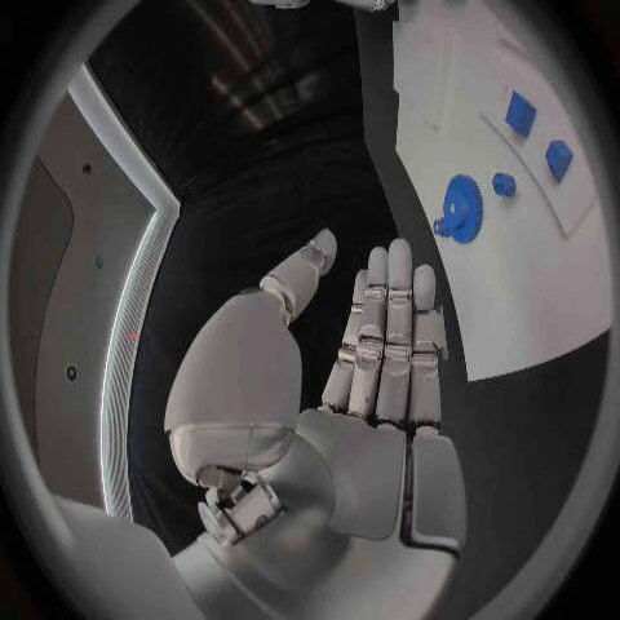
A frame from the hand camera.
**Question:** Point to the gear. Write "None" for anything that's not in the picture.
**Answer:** 459,206

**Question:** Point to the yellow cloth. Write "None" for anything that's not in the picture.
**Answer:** None

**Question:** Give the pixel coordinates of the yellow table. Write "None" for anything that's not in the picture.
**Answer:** None

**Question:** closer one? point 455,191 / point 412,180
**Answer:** Point 455,191

